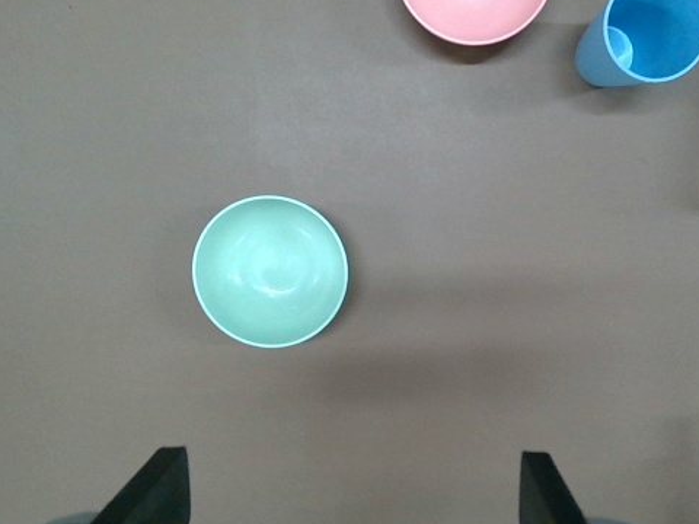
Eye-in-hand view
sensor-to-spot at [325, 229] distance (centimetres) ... 52
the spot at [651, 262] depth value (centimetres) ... 53
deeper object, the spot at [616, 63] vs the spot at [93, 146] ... spot at [93, 146]
